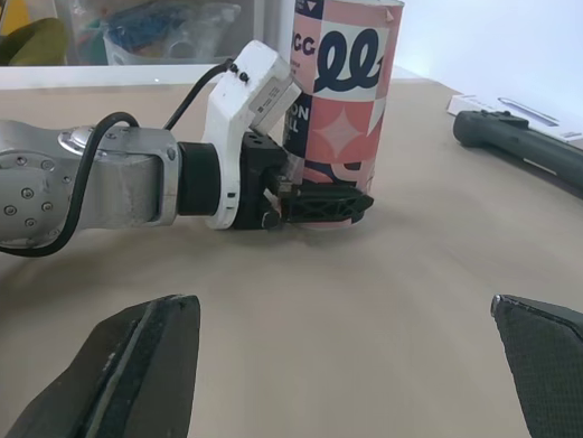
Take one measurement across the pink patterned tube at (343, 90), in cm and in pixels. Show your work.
Physical span ≈ 5.9 cm
Edges: (299, 84), (386, 97)
Span in pixels = √((386 - 299)² + (97 - 84)²) = 88 px
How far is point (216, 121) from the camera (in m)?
0.278
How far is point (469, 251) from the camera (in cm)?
33.3
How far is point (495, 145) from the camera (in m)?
0.513
